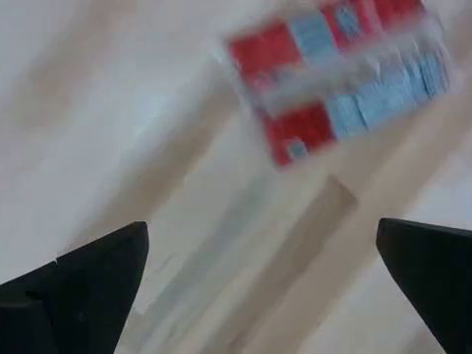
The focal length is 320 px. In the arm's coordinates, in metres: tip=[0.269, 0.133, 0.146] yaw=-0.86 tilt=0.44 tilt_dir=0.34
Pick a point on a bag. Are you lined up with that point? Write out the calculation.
Bag: pixel (338, 73)
Going straight down, the gripper lands at: (217, 215)
Gap right in the picture ≈ 0.102 m
Gap up in the picture ≈ 0.119 m
Picture right, in the arm's axes = (cos(yaw), sin(yaw)) = (cos(-0.86), sin(-0.86)) = (0.652, -0.758)
Picture up, in the arm's axes = (-sin(yaw), cos(yaw)) = (0.758, 0.652)
Move = gap right × picture right + gap up × picture up = 0.102 × (0.652, -0.758) + 0.119 × (0.758, 0.652) = (0.157, 0.000) m
New position = tip + move = (0.269, 0.133) + (0.157, 0.000) = (0.426, 0.133) m
Distance to move = √(0.157² + 0.000²) = 0.157 m
Lined up (within 0.02 m)? 0.157 ≥ 0.02, so no
